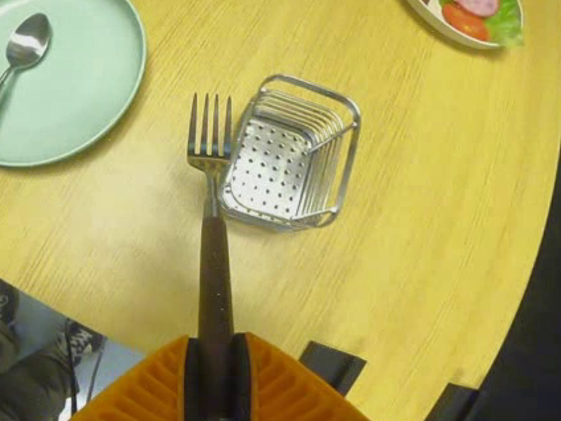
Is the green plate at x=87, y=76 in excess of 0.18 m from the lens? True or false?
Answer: true
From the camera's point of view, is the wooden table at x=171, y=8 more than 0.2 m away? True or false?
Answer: true
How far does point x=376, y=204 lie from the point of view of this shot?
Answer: 0.392 m
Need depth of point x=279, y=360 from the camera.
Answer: 0.126 m
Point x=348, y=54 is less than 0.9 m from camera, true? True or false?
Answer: true
